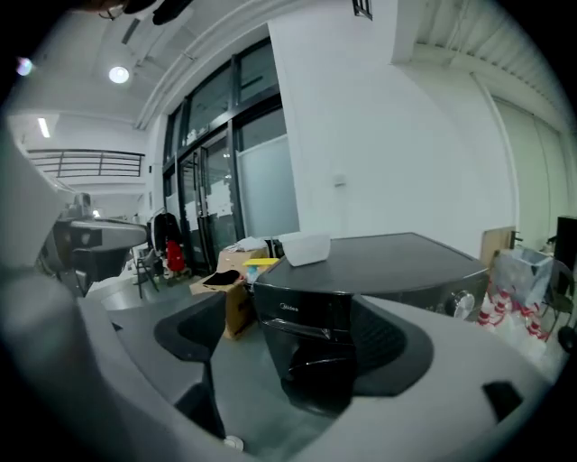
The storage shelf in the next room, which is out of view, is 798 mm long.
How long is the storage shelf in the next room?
The storage shelf in the next room is 798 mm long.
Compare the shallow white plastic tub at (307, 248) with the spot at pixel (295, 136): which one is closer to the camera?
the shallow white plastic tub at (307, 248)
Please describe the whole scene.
A wide, round-edged view shows an indoor space with white walls, a high ceiling and tall dark-framed glass doors and windows. In the middle is a black Midea appliance with a white container on top, and dark gripper parts reach in from below. Cardboard boxes sit behind it to the left, and red and white items lie on the floor at the right.
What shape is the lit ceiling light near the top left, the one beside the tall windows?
Round
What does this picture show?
It shows a fisheye view from a gripper camera of a black appliance in a bright white room with tall glass doors.
